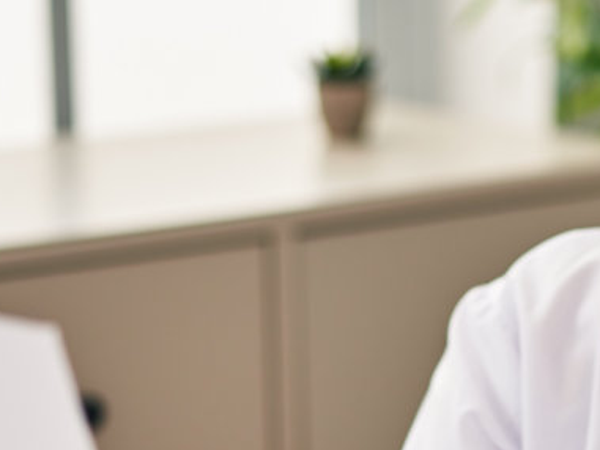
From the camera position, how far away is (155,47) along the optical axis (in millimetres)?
2777

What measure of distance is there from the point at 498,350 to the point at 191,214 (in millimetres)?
828

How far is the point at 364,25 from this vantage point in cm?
289

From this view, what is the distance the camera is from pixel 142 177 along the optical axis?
7.51ft

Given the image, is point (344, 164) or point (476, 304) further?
point (344, 164)

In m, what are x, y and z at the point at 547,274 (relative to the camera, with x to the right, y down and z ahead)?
(0.15, 0.03, 1.32)

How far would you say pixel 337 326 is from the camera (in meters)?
2.18

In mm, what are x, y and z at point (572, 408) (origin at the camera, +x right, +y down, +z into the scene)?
(153, 104, 1255)

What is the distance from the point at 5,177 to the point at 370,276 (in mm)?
395

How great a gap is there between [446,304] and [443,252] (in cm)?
6

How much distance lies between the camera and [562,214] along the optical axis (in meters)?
2.29

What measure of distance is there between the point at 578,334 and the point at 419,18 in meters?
1.66

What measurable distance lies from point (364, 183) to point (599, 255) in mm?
910

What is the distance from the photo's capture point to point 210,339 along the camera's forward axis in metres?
2.11

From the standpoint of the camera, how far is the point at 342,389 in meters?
2.20

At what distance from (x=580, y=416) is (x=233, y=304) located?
89cm

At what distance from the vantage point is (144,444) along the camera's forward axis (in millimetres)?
2099

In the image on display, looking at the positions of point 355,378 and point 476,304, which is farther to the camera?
point 355,378

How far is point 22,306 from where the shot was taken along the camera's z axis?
2.02 m

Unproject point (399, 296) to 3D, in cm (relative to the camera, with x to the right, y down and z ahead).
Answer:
(10, 7, 221)
